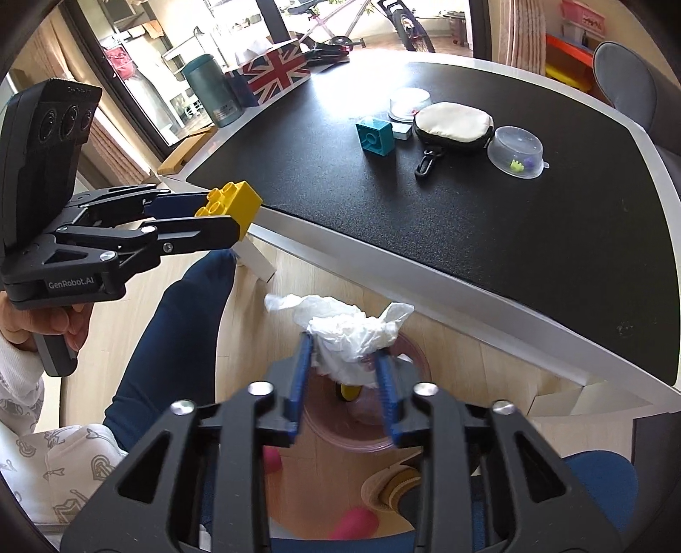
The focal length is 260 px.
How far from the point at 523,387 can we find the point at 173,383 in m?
0.676

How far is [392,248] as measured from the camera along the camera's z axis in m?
0.182

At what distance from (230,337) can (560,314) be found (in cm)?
76.8

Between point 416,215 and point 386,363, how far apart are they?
13.1 cm

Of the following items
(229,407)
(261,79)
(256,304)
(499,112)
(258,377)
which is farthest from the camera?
(256,304)

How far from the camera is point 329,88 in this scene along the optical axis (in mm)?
371

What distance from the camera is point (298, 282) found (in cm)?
73.8

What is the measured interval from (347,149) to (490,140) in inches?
5.90

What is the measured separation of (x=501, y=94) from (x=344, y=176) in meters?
0.294

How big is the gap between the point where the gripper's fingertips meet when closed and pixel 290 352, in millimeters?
556

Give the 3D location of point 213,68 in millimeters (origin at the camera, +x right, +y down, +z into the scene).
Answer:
(-227, -371, 315)

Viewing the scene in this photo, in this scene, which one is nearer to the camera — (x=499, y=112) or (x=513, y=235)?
(x=513, y=235)

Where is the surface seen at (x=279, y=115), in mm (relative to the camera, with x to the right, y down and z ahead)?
(-97, -258, 355)

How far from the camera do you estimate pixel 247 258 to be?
0.666 m

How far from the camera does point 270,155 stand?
0.954 feet

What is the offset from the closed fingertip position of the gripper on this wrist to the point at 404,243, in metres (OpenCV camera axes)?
(0.044, -0.059, 0.052)

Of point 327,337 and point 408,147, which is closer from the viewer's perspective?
point 327,337

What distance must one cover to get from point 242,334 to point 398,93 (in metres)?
0.694

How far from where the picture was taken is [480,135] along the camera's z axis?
0.624ft

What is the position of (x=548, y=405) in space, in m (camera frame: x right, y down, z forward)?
(0.416, 0.259, 0.349)

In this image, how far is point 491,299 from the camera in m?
0.149

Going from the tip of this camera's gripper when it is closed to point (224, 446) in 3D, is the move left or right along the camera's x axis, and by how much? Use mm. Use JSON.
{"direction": "left", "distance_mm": 31}

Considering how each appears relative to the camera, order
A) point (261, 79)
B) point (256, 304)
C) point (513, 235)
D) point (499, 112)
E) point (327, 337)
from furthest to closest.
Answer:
point (256, 304) → point (261, 79) → point (499, 112) → point (513, 235) → point (327, 337)

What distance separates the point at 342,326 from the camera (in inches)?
4.32

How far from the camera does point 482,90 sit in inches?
10.73

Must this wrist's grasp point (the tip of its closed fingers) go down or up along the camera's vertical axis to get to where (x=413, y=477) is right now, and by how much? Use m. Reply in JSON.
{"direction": "down", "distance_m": 0.305}

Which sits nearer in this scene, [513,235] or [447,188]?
[513,235]
